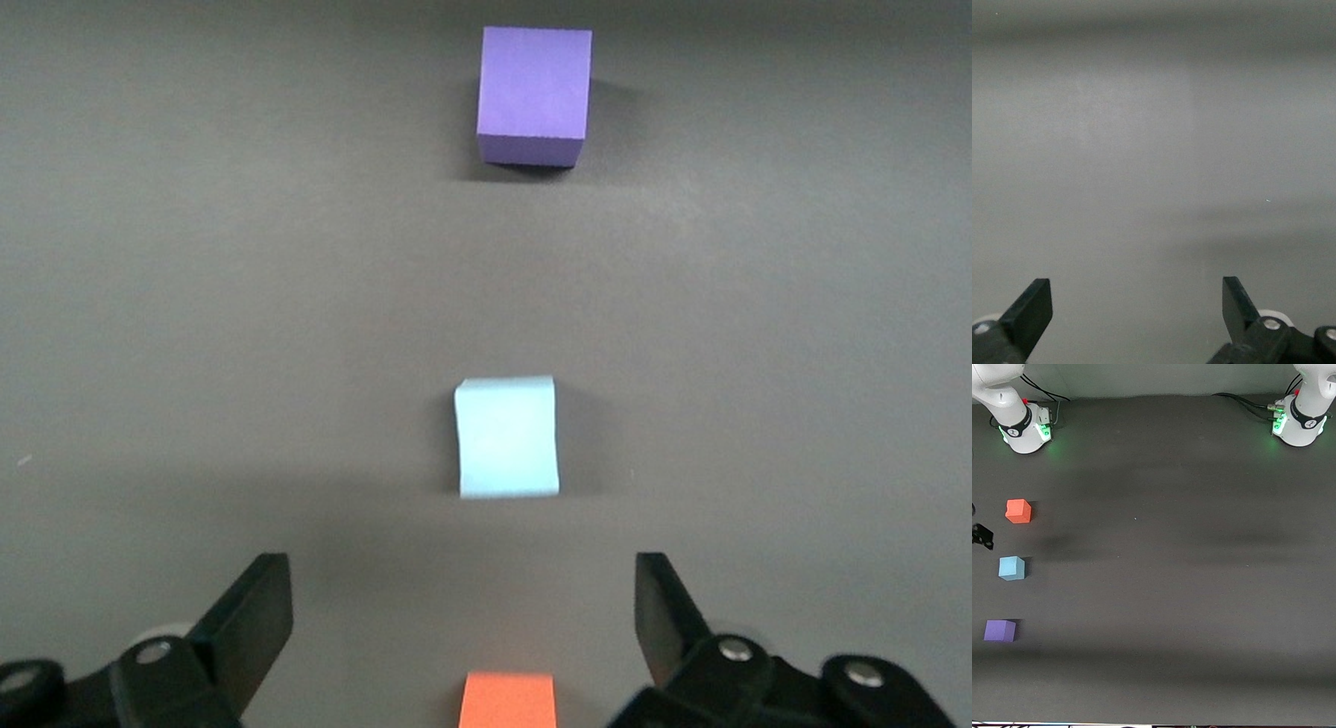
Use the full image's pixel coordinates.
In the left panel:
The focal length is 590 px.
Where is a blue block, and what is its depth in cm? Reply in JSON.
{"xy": [509, 437], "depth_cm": 34.8}
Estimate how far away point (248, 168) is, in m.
0.397
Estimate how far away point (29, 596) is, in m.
0.427
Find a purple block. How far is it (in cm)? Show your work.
Pixel: (532, 94)
Edges: (529, 166), (537, 29)
Size in the image = √((537 - 529)² + (166 - 29)²) = 137 px
True size ≈ 7.8 cm
Depth = focal length · true size / size in the image = 590 · 7.8 / 137 = 33.6 cm
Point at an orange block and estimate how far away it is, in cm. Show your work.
Pixel: (509, 702)
Edges: (462, 700), (554, 700)
Size in the image = 554 - 462 = 92 px
True size ≈ 6.2 cm
Depth = focal length · true size / size in the image = 590 · 6.2 / 92 = 39.8 cm
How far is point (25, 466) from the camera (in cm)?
42.1
